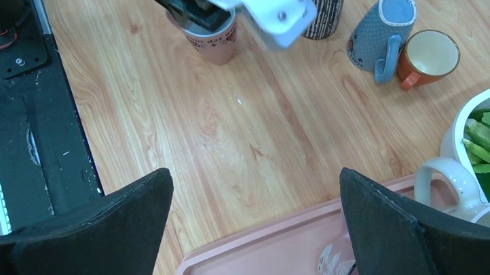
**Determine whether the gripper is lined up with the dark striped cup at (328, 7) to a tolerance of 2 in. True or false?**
false

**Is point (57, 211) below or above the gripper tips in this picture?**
below

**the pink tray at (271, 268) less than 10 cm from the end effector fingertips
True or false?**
false

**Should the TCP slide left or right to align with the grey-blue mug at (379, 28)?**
right

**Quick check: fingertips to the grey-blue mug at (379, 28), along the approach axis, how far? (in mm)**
235 mm

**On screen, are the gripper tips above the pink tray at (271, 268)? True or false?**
true

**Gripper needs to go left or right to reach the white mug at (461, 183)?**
right

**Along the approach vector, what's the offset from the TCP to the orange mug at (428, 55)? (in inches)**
8.9 in

